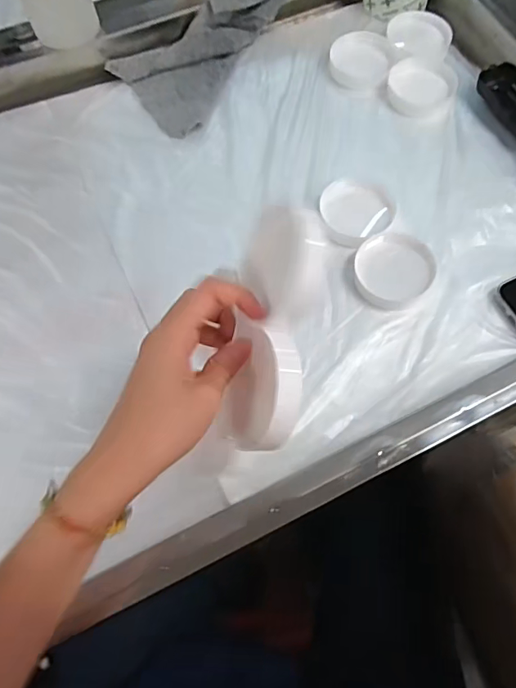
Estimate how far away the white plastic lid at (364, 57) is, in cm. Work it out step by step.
Edge pixels: (328, 59), (392, 59)
Actual size ≈ 7.6 cm
Size in pixels = 392 − 328 = 64 px
Focal length ≈ 490 px
Distance = focal length × actual size / size in pixels = 490 × 7.6 / 64 = 58.2 cm
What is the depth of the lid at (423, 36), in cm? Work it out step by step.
Edge pixels: (385, 35), (452, 35)
Actual size ≈ 8.1 cm
Size in pixels = 452 − 385 = 67 px
Distance = focal length × actual size / size in pixels = 490 × 8.1 / 67 = 59.2 cm
